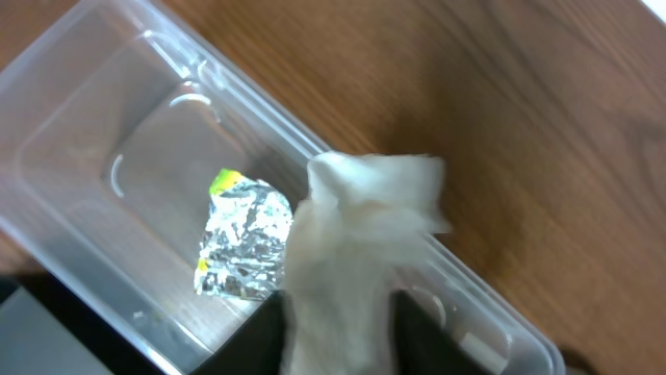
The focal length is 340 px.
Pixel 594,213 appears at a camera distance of 285 millimetres.
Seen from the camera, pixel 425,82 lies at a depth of 284 millimetres.
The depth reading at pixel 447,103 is 284 millimetres.
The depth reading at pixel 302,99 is 276 millimetres.
